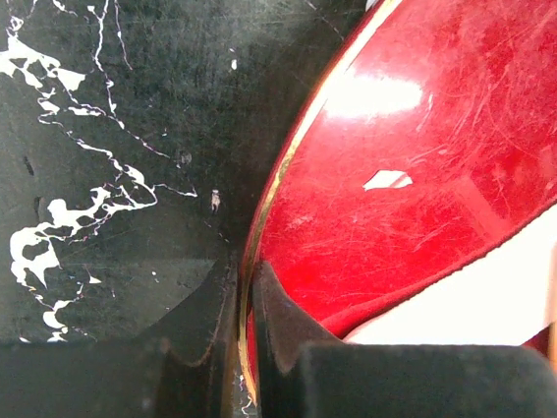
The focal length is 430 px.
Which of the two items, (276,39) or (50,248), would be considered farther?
(50,248)

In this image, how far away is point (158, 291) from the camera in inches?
6.26

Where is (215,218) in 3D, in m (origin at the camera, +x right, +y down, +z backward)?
(-0.022, 0.003, -0.144)

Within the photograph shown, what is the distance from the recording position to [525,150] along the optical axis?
14.1cm

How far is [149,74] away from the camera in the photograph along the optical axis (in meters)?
0.113

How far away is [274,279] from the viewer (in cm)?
11.8

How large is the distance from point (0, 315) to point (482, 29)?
188 mm

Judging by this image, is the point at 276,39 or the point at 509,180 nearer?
the point at 276,39

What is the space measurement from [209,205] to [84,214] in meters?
0.041

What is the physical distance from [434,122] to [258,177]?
55mm

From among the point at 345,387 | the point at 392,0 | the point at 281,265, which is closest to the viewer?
the point at 345,387

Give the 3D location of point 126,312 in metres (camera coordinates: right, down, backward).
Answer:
(-0.060, 0.041, -0.163)

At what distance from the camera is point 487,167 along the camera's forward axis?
142mm

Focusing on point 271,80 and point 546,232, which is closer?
point 271,80

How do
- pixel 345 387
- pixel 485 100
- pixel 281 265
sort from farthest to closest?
pixel 281 265 → pixel 485 100 → pixel 345 387

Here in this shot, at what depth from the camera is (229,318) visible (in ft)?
0.304

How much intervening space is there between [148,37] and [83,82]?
2.2 centimetres

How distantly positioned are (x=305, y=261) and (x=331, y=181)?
33mm

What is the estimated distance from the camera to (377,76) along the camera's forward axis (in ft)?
0.388

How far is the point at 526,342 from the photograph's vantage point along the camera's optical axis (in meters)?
0.199

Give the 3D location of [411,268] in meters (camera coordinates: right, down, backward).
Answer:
(0.050, 0.023, -0.163)

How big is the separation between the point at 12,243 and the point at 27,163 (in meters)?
0.033

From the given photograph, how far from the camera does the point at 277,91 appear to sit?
122 millimetres
